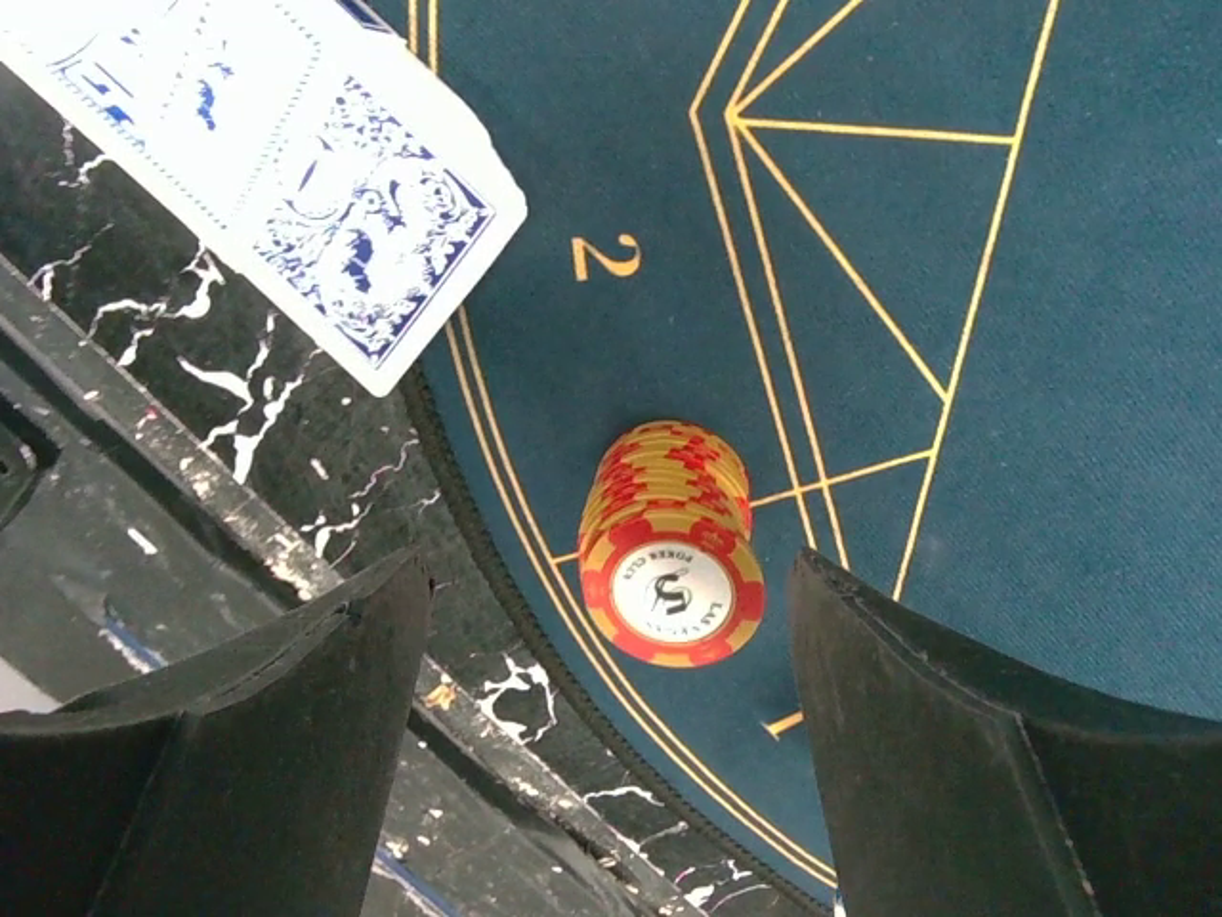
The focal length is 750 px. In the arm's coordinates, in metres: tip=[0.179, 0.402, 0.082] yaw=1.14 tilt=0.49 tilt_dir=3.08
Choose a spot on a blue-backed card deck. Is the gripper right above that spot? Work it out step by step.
Blue-backed card deck: pixel (287, 125)
Going straight down, the gripper lands at: (615, 536)
Offset right in the picture ~ -0.079 m
Offset up in the picture ~ 0.080 m
Picture right, in the arm's axes = (cos(yaw), sin(yaw)) = (cos(1.14), sin(1.14)) = (0.418, 0.909)
Picture up, in the arm's axes = (-sin(yaw), cos(yaw)) = (-0.909, 0.418)
Move = offset right * picture right + offset up * picture up = -0.079 * (0.418, 0.909) + 0.080 * (-0.909, 0.418) = (-0.106, -0.038) m
Goal = tip + move = (0.179, 0.402) + (-0.106, -0.038) = (0.073, 0.364) m
Length of the move = sqrt((-0.106)**2 + (-0.038)**2) = 0.113 m
Lined up (within 0.02 m)? 0.113 >= 0.02, so no
